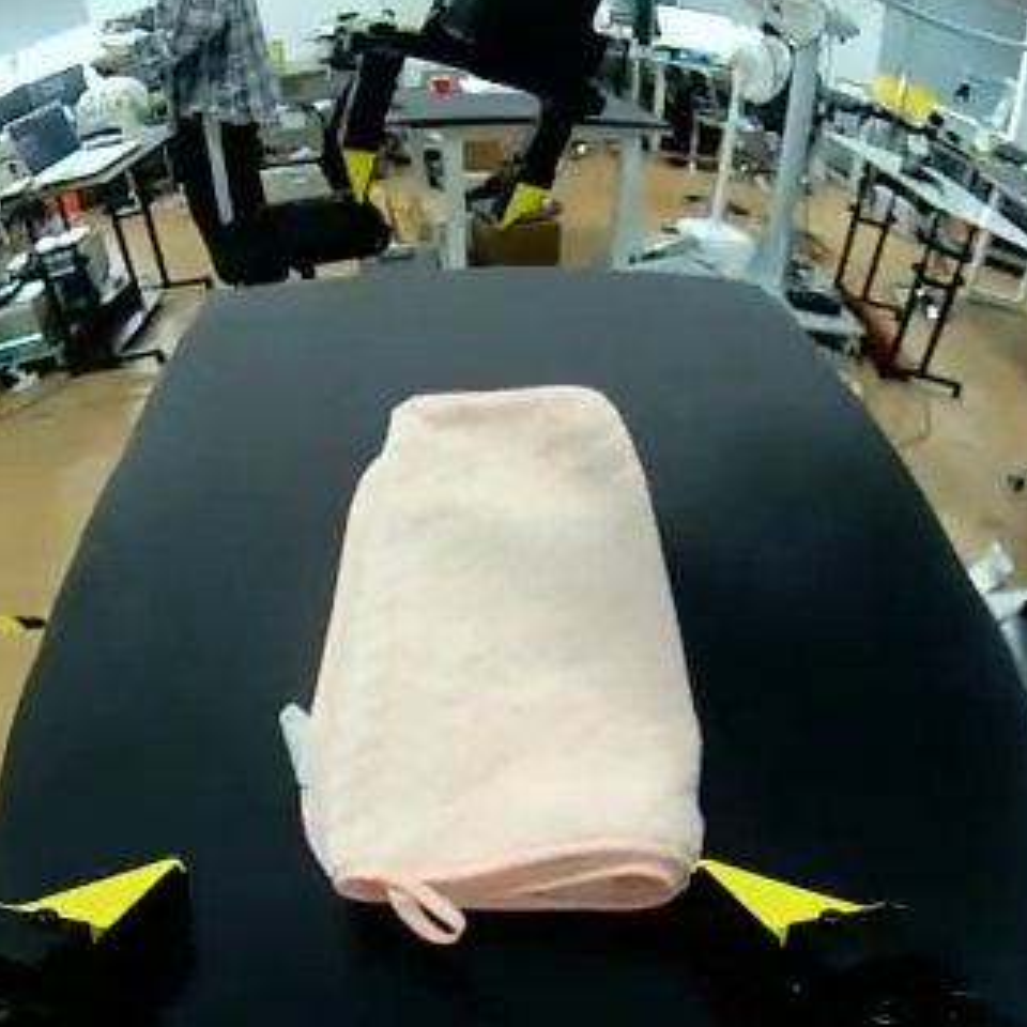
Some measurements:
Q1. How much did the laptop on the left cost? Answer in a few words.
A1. Can't tell from the photo

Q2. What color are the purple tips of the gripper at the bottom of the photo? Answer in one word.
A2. Yellow

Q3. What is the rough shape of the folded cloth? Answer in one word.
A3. Rectangular

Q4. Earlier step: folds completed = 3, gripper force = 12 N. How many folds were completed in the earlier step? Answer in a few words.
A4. 3 folds

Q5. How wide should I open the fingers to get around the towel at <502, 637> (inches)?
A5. 7.6

